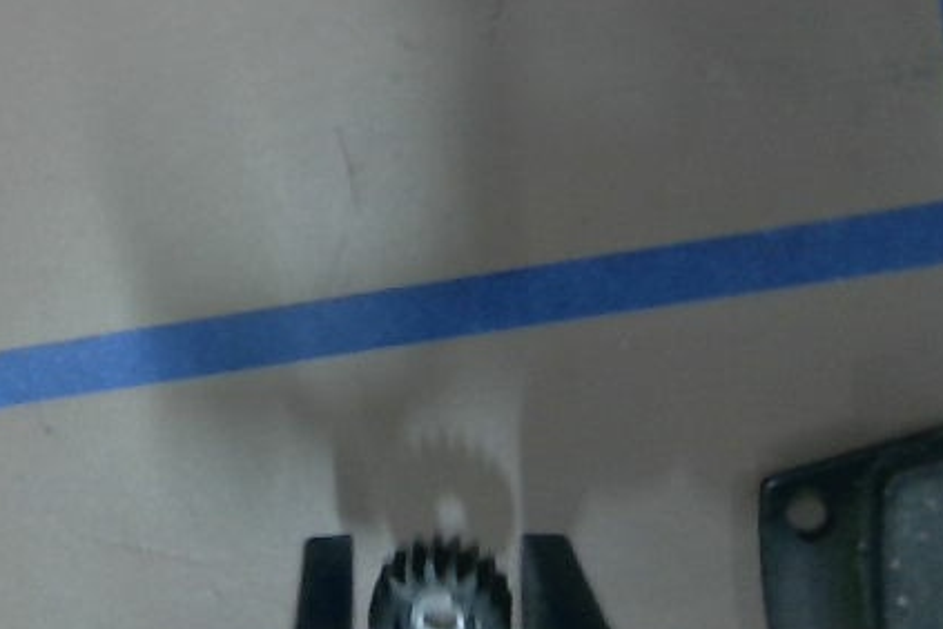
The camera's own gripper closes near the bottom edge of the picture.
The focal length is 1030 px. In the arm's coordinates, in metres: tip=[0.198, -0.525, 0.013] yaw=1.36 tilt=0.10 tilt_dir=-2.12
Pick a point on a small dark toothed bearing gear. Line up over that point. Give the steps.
Small dark toothed bearing gear: at (442, 603)
Going straight down, the gripper lands at: (436, 596)
Error right in the picture ≈ 0.001 m
Error up in the picture ≈ -0.001 m
Picture right, in the arm's axes = (cos(yaw), sin(yaw)) = (cos(1.36), sin(1.36)) = (0.209, 0.978)
Picture up, in the arm's axes = (-sin(yaw), cos(yaw)) = (-0.978, 0.209)
Move = error right * picture right + error up * picture up = 0.001 * (0.209, 0.978) + (-0.001) * (-0.978, 0.209) = (0.001, 0.001) m
New position = tip + move = (0.198, -0.525) + (0.001, 0.001) = (0.199, -0.524) m
Distance to move = sqrt(0.001^2 + 0.001^2) = 0.001 m
Lined up before moving (within 0.02 m)? 0.001 < 0.02, so yes
